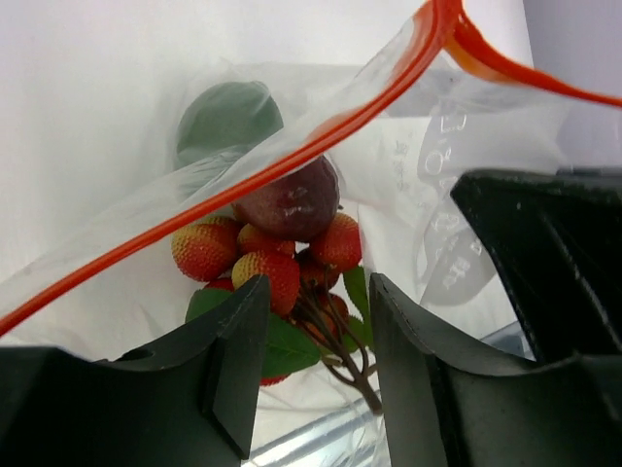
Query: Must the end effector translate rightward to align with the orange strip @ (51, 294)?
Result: no
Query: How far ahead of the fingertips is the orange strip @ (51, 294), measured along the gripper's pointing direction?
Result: around 3.7 cm
